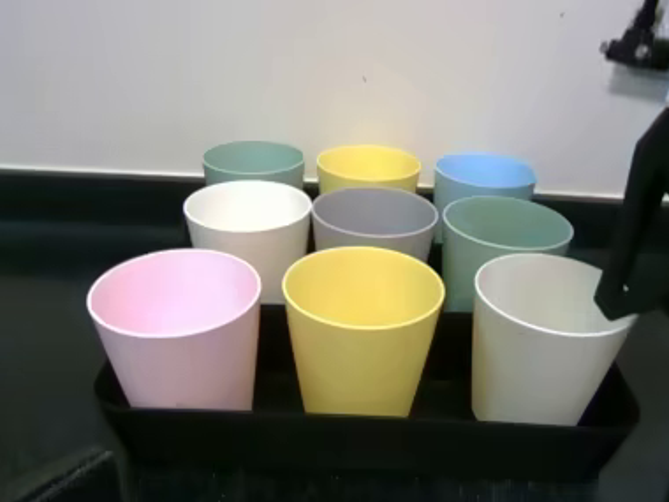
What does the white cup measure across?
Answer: 0.070 meters.
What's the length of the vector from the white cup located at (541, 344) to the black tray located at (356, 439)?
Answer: 0.099 meters.
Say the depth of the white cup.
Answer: 0.266 meters.
